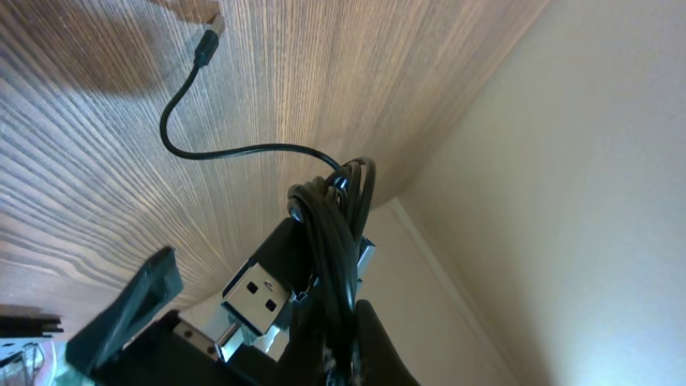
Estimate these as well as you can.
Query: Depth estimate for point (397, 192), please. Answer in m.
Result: 0.97 meters
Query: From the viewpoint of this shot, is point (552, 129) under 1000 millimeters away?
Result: yes
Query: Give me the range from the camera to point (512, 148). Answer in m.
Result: 0.61 meters
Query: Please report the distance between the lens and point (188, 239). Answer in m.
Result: 0.48 meters
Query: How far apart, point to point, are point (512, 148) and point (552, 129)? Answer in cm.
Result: 9 centimeters
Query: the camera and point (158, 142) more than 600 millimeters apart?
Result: no
